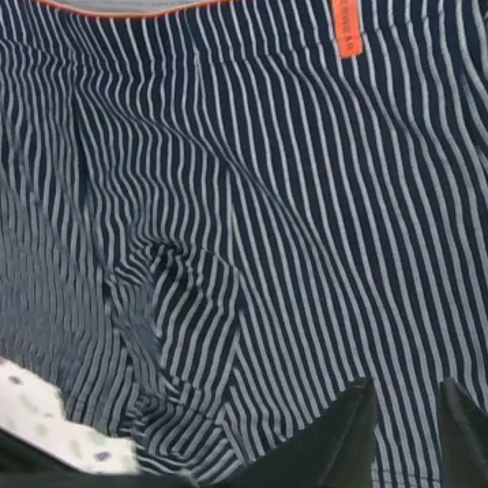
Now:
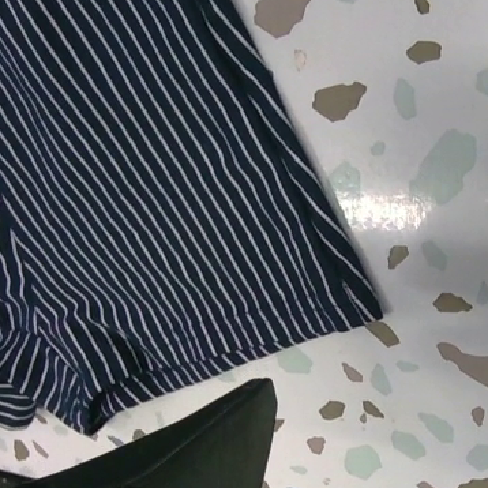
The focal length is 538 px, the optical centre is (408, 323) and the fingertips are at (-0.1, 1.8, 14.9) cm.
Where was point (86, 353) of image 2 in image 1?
[261, 458]
